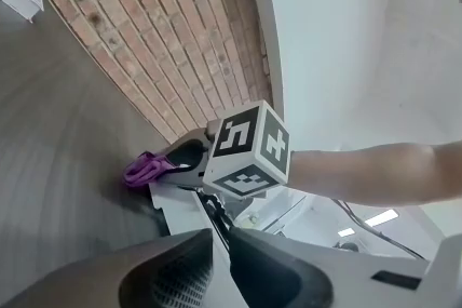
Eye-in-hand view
For the purple cloth, the width is 4 cm.
